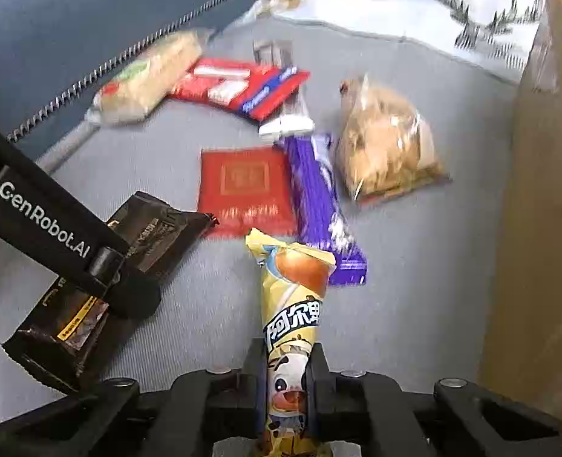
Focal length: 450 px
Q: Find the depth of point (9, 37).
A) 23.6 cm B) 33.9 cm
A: A
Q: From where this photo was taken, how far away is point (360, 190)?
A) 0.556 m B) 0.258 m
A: B
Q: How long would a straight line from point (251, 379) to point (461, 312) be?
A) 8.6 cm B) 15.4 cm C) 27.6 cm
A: B
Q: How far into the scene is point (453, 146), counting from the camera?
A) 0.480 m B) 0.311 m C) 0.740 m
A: B
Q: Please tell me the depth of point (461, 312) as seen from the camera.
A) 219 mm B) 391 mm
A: A
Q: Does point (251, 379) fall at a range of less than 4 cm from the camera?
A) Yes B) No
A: B
